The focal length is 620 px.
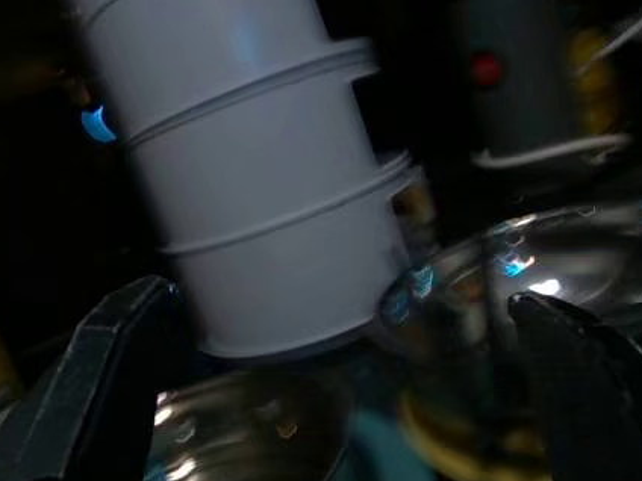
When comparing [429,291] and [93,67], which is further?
[93,67]

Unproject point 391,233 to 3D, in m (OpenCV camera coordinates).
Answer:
(0.058, -0.006, 0.513)

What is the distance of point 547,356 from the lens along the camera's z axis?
0.100m

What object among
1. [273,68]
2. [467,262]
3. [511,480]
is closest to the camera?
[511,480]

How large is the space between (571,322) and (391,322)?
0.192 m

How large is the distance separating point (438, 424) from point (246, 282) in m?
0.257

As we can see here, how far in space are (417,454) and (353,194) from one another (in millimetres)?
249

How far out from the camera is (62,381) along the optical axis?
7.3 centimetres

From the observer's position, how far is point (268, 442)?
293mm

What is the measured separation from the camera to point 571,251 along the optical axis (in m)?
0.305

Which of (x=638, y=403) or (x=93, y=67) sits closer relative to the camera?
(x=638, y=403)

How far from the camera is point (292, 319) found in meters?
0.496

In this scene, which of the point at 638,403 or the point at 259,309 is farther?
the point at 259,309

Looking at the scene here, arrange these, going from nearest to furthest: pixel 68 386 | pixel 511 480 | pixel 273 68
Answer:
pixel 68 386 < pixel 511 480 < pixel 273 68

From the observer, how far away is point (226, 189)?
480mm

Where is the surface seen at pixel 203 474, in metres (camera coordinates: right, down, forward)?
(-0.056, 0.112, 0.290)

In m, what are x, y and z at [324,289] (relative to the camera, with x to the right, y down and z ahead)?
(0.002, 0.039, 0.492)

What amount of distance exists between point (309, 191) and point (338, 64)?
107 millimetres

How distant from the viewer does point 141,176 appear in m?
0.537

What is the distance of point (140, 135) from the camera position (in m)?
0.505

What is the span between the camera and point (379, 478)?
0.860 feet

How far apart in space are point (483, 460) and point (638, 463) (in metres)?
0.195

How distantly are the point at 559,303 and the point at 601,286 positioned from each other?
0.604 ft
